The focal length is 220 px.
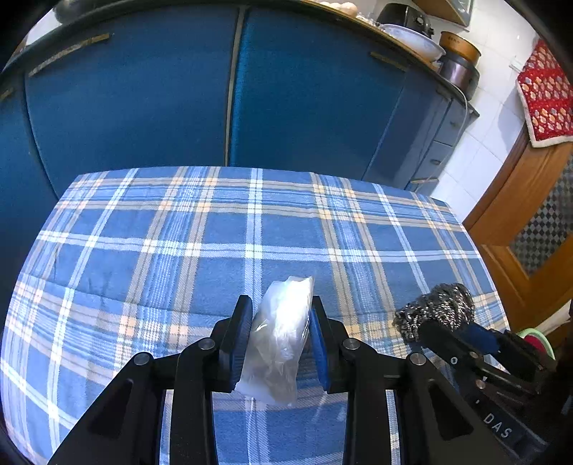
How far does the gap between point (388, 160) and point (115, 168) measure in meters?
0.800

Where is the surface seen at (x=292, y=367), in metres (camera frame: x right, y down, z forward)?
(0.005, 0.057, 0.091)

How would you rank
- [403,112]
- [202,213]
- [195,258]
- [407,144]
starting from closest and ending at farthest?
[195,258]
[202,213]
[403,112]
[407,144]

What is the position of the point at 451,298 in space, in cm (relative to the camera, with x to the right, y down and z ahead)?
(12.5, 4.0, 12.4)

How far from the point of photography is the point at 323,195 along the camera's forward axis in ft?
0.742

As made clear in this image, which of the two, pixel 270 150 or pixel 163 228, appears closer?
pixel 163 228

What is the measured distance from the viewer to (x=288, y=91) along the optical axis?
13.95 inches

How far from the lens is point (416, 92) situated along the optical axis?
1.524 feet

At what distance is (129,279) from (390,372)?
16.8 centimetres

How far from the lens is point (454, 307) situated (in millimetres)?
118

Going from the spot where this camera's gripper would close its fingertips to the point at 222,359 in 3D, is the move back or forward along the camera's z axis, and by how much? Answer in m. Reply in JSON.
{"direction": "back", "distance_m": 0.061}

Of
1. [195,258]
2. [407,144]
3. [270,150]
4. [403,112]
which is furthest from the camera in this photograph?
[407,144]

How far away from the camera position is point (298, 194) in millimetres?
221

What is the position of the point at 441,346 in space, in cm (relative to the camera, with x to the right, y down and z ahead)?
(10.2, 6.5, 10.2)

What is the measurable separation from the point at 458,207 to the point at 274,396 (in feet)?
4.695

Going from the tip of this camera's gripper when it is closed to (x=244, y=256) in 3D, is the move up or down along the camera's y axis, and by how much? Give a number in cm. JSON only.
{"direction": "up", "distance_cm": 2.6}

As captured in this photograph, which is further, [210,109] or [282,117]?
[282,117]

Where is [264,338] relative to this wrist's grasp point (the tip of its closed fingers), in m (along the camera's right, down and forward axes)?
(-0.007, 0.007, -0.038)

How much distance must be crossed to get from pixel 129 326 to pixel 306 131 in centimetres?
48.5

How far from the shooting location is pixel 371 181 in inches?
29.08

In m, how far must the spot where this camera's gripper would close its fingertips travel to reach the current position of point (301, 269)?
0.041

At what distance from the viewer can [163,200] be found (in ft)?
0.615

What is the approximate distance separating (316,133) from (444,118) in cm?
67.7

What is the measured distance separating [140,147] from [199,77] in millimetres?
157

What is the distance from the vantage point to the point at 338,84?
0.376 meters

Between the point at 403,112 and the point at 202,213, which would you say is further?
the point at 403,112

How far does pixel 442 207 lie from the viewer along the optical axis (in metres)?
0.273
